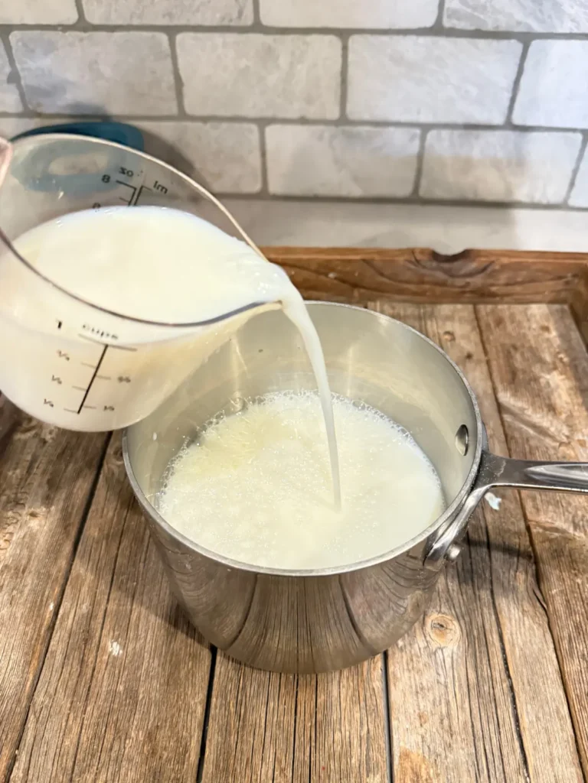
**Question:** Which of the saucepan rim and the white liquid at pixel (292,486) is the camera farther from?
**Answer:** Looks like the white liquid.

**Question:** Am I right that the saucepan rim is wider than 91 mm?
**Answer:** Yes.

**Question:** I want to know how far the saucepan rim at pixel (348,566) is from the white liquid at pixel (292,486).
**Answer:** My estimate is 124 mm.

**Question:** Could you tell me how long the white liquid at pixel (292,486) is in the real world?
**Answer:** 147 mm.

